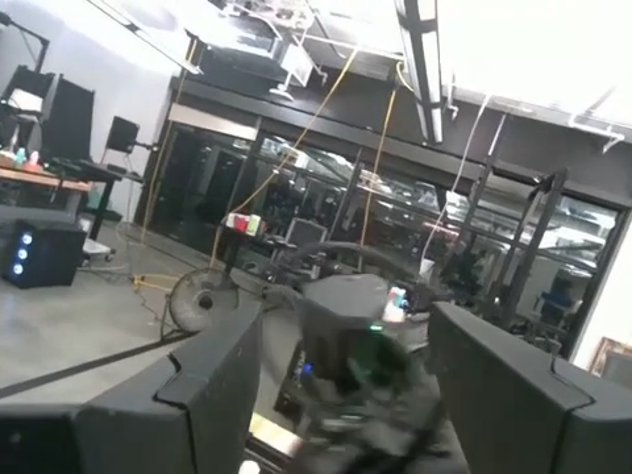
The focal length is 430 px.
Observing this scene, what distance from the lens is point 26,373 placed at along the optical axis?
2.227 metres

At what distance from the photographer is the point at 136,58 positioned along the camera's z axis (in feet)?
15.231

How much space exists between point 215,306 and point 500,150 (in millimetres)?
3435

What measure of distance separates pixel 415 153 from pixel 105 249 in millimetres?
3479

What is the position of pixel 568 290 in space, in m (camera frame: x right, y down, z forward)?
(2.541, 0.537, 4.261)

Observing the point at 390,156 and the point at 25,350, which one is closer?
the point at 25,350

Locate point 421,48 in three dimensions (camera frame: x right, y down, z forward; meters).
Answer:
(0.581, -1.035, 2.336)

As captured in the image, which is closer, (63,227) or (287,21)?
(63,227)

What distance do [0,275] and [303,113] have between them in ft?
11.326

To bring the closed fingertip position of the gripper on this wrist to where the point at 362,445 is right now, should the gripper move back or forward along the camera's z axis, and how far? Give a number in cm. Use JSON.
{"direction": "forward", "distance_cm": 16.5}

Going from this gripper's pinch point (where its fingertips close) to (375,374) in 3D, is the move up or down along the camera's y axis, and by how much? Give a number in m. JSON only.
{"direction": "down", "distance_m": 0.086}

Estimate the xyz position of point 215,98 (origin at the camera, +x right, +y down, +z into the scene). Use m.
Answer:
(-1.252, -1.728, 5.313)

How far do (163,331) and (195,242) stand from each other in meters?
2.110

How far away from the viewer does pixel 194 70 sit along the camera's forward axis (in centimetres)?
519.3

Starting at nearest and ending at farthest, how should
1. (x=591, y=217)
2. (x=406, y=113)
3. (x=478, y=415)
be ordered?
(x=478, y=415) → (x=591, y=217) → (x=406, y=113)

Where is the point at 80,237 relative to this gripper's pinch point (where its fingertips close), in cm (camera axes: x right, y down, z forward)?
(-191.3, -1.5, 332.6)

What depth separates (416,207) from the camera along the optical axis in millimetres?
4851

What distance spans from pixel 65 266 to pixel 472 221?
394.4 cm

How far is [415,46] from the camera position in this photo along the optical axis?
2.339m

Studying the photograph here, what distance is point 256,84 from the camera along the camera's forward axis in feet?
17.198

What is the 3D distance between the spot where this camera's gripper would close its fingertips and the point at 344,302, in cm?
23.3

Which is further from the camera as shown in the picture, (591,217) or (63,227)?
(591,217)

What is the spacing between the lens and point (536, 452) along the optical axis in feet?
0.215

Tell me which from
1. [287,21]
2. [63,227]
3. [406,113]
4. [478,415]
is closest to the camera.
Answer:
[478,415]

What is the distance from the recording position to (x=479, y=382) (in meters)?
0.082

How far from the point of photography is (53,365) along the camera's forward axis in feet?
7.825

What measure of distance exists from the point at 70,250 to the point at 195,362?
385.6 centimetres
